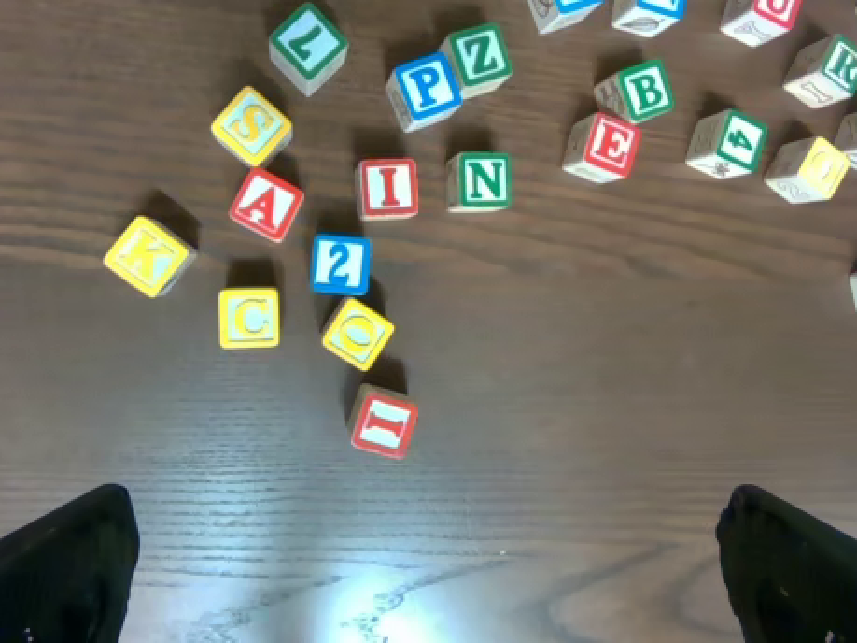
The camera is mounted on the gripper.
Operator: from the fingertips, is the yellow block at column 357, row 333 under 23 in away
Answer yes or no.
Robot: yes
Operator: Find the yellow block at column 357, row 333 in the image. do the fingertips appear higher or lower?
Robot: lower
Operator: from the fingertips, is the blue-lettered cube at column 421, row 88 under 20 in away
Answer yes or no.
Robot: yes
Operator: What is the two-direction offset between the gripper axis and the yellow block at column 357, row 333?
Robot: left by 1.4 in, down by 3.2 in
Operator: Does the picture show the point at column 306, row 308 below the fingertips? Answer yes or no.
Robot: no
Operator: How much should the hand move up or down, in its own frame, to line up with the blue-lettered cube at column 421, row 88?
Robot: up by 1.4 in
